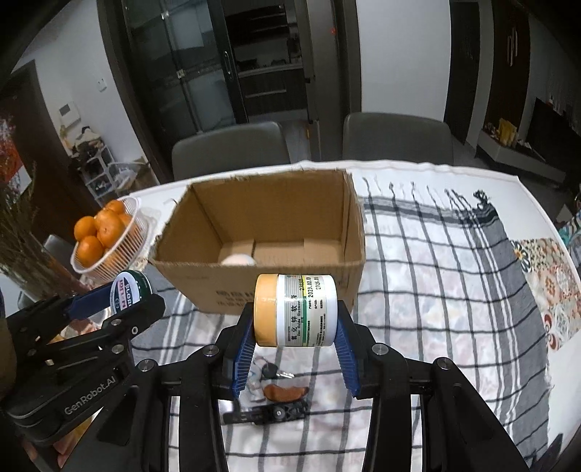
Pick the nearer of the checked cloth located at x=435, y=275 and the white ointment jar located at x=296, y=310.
The white ointment jar

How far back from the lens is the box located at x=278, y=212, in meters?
0.336 m

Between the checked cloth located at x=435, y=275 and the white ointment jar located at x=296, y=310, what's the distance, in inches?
12.8 in

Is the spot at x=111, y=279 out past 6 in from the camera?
Yes

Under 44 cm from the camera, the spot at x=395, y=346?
Yes

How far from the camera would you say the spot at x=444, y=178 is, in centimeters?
47.9 cm

